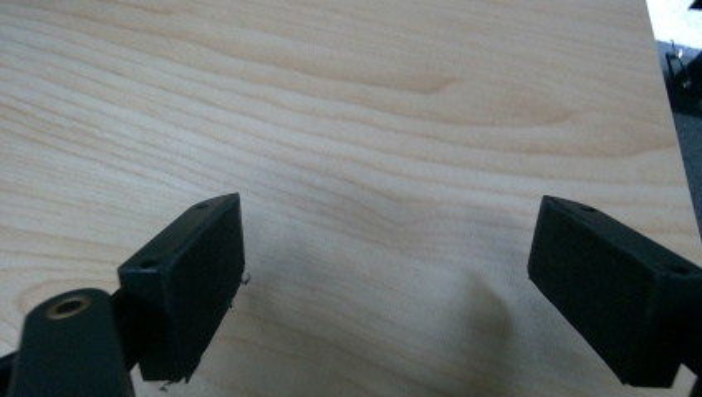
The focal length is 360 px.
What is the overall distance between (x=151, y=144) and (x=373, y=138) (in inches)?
3.25

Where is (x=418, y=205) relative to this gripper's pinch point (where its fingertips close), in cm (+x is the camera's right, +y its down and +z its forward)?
(1.5, -0.4, 1.3)

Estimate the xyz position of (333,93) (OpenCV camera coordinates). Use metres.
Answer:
(-0.007, -0.043, 0.149)

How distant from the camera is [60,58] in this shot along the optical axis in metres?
0.150

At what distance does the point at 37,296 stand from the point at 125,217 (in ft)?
0.102

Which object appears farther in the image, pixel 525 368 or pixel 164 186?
pixel 164 186

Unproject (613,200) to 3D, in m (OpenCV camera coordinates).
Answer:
(0.097, 0.001, 0.131)

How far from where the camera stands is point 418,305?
109mm

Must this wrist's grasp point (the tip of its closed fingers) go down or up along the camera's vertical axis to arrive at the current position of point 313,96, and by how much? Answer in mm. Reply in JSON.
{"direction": "up", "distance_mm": 48}

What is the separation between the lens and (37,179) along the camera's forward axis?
0.402 feet

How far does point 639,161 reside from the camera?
0.140 m

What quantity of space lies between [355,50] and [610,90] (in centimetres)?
11.5

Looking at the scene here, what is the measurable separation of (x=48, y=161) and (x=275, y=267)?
9.1 cm

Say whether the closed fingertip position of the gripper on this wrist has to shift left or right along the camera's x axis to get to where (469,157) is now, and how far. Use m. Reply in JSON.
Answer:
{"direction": "right", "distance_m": 0.036}

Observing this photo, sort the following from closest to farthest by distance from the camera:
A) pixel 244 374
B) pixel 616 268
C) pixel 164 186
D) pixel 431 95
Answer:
pixel 616 268 → pixel 244 374 → pixel 164 186 → pixel 431 95

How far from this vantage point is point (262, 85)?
149 millimetres

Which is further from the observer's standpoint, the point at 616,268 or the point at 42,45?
the point at 42,45

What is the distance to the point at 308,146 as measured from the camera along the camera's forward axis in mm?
135

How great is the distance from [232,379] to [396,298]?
0.051 m

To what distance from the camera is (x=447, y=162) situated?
135 millimetres

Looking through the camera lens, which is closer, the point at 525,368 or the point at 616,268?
the point at 616,268

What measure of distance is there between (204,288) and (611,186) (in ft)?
0.471

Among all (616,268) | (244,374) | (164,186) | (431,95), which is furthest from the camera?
(431,95)

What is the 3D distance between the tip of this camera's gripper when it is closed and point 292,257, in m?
0.030

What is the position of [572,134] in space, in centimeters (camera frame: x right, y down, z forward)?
(9.0, -2.6, 14.5)

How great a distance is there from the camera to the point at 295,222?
12.0cm

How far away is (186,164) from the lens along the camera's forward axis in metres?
0.129
